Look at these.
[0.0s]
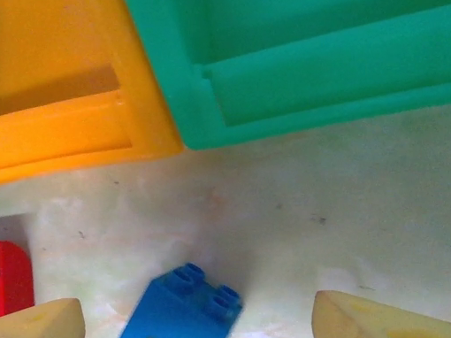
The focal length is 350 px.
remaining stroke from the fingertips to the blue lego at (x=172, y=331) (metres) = 0.013
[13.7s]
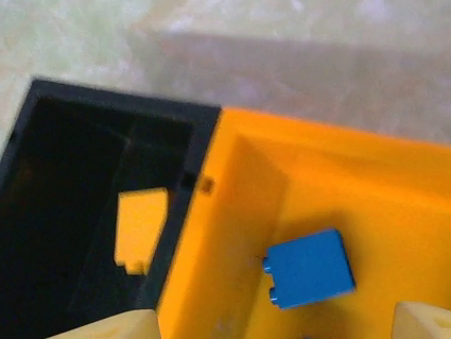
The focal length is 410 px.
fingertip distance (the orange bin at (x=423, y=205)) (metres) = 0.138
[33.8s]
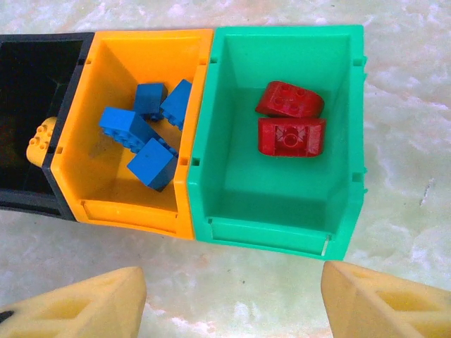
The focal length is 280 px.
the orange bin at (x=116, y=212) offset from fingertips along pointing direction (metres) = 0.138
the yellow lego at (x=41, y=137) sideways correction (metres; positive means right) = -0.215
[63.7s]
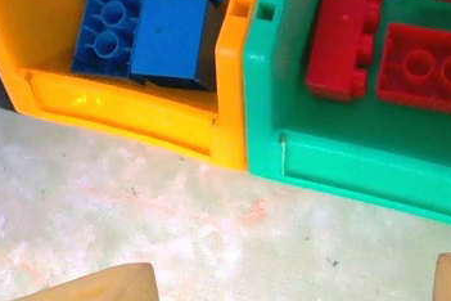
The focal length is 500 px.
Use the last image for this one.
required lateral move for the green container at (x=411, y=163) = right
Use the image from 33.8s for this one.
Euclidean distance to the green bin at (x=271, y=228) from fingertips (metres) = 0.126
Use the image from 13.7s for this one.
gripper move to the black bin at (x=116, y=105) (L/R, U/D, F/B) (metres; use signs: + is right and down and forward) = [-0.075, -0.014, 0.123]
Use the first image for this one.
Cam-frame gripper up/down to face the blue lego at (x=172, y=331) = down
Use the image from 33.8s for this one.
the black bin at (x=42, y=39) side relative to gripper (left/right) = left
